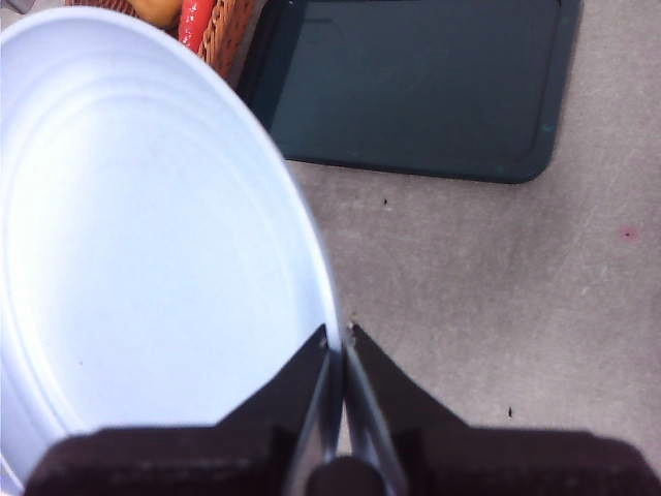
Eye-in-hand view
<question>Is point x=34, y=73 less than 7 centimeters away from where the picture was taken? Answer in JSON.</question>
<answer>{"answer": false}</answer>
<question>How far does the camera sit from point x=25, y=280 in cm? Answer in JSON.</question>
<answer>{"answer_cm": 19.4}</answer>
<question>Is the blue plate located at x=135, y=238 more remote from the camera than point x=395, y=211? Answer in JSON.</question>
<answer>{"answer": false}</answer>
